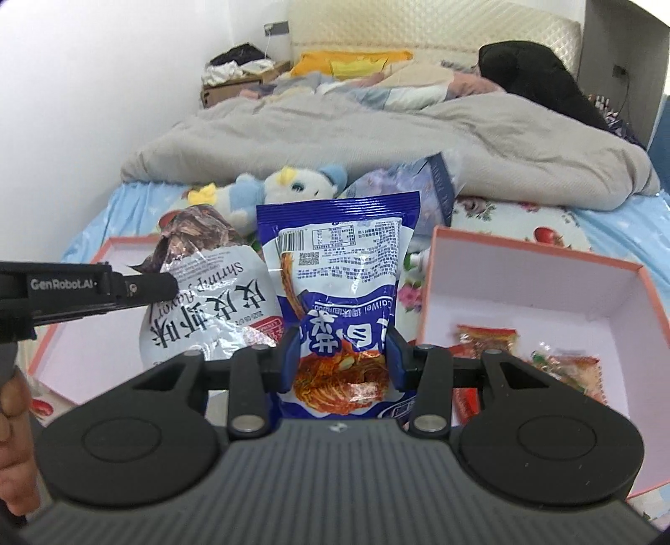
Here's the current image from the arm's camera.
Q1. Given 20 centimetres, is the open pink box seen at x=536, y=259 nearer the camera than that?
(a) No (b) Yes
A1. a

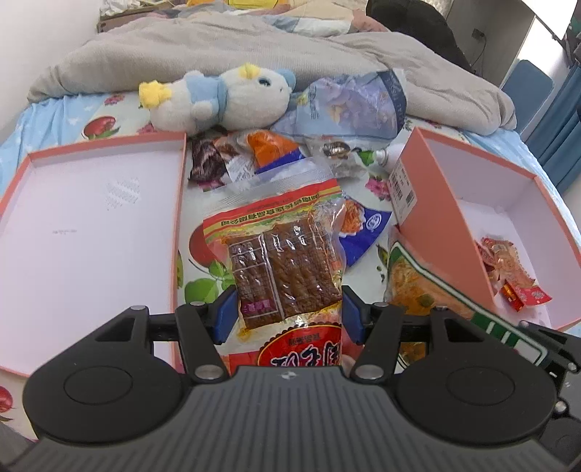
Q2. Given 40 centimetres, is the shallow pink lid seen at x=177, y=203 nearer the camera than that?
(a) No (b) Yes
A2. b

